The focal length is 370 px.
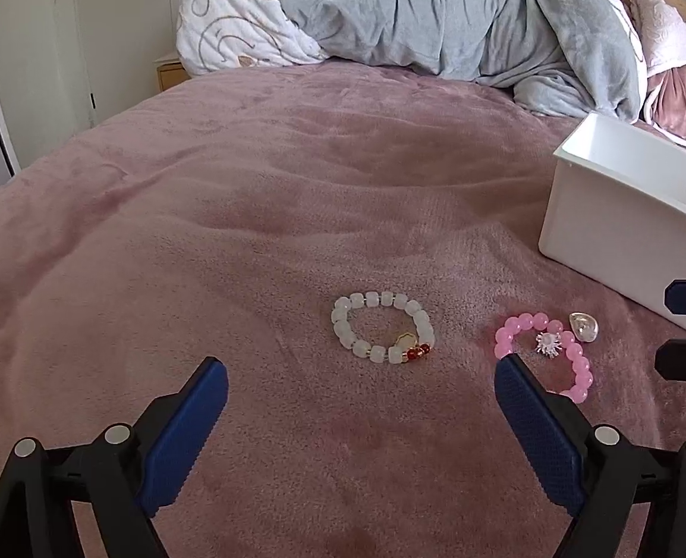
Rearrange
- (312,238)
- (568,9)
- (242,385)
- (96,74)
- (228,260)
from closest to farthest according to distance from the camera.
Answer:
(242,385), (228,260), (312,238), (568,9), (96,74)

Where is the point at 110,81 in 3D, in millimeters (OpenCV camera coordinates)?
(-1411, -1149, 1621)

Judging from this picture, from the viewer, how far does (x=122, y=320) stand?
0.704 ft

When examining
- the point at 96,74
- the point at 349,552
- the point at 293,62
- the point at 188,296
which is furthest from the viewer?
the point at 96,74

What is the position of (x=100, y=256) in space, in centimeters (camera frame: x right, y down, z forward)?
(-20.2, -1.7, 25.6)

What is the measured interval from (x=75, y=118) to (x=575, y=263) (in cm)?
259.9

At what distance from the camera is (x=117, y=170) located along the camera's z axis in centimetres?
34.8

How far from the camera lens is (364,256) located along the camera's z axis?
11.19 inches

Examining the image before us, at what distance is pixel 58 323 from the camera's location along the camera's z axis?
20.2 cm

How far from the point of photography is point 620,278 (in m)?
0.239

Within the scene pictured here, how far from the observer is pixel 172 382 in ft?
0.616

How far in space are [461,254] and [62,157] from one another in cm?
47.0

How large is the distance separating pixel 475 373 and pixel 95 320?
25.3 cm

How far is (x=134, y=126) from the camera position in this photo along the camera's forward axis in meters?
0.419

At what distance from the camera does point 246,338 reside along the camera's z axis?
0.217 metres

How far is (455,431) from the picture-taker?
178 mm

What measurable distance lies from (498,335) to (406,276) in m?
0.081

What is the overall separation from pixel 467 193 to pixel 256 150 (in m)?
0.243

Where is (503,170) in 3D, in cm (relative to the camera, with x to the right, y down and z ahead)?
(19.6, -13.2, 40.4)

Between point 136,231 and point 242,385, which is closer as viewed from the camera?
point 242,385

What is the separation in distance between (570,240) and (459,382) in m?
0.162

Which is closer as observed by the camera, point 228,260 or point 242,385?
point 242,385
